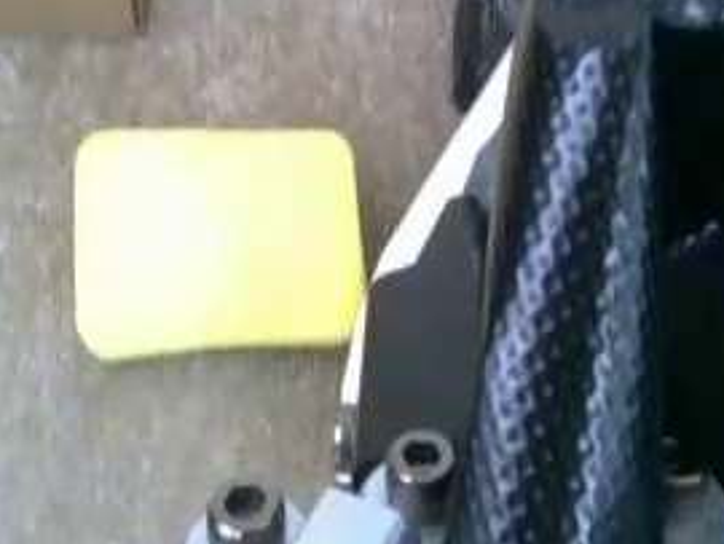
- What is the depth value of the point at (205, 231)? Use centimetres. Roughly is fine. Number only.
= 35
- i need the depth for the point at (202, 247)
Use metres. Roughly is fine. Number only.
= 0.35
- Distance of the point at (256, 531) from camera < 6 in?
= Yes
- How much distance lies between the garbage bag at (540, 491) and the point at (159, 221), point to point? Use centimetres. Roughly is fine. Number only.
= 28
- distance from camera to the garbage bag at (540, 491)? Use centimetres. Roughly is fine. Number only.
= 9
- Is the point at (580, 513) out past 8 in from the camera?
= No
